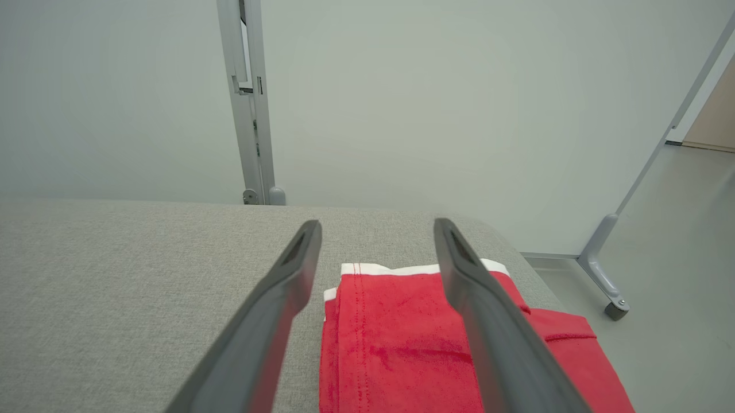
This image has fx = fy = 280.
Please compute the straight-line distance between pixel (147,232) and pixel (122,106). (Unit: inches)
15

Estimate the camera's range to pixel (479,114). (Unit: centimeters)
61

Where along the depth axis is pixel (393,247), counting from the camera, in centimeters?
38

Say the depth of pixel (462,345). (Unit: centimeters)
19

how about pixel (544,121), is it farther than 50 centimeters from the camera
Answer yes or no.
yes

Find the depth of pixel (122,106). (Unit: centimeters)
56

